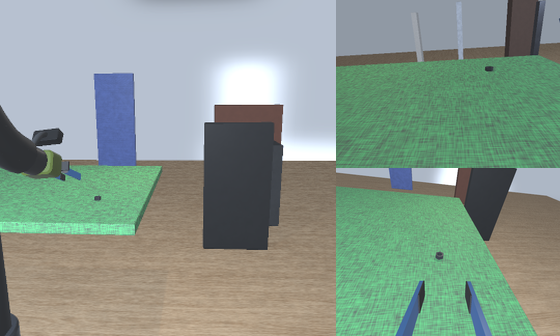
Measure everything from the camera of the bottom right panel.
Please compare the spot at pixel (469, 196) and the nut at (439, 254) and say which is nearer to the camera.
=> nut at (439, 254)
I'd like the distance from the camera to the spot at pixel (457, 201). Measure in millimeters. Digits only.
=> 711
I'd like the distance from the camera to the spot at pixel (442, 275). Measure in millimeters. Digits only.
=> 281
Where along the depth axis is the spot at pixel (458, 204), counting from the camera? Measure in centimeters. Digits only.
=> 67.5
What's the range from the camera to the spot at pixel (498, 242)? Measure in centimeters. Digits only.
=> 175.7
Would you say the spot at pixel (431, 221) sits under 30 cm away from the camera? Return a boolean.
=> false
